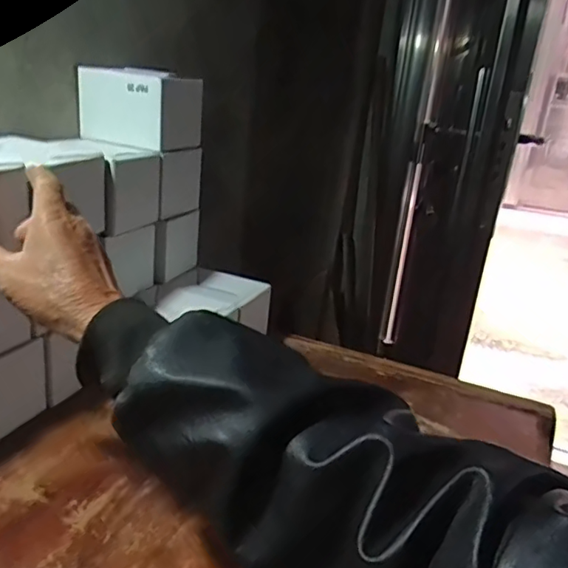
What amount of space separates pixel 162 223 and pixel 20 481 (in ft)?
1.069

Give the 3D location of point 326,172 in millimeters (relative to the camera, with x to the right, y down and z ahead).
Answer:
(111, -295, 1473)

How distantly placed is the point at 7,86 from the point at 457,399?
2.003 feet

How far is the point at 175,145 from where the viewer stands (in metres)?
0.661

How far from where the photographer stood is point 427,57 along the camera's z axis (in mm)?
1528

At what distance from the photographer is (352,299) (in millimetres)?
1893

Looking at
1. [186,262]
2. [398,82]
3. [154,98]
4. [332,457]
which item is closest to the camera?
[332,457]

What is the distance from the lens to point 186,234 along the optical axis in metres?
0.734

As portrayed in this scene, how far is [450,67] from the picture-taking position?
1.497 m

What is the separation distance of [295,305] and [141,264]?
94.1 cm

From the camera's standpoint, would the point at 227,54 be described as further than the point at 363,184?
No

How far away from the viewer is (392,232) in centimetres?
179.0

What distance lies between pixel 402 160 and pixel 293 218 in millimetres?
420

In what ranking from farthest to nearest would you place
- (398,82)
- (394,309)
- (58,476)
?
(394,309) > (398,82) > (58,476)

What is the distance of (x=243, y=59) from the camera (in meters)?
1.029

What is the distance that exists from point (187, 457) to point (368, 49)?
1422mm

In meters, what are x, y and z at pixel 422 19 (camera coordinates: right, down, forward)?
(0.373, -0.710, 1.499)

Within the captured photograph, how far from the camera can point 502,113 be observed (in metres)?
0.936

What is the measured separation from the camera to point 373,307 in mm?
1900

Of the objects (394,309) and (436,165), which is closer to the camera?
(436,165)

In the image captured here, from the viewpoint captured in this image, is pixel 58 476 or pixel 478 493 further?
pixel 58 476

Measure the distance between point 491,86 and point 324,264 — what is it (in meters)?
0.746

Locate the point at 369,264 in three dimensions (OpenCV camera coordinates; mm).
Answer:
(283, -63, 1831)
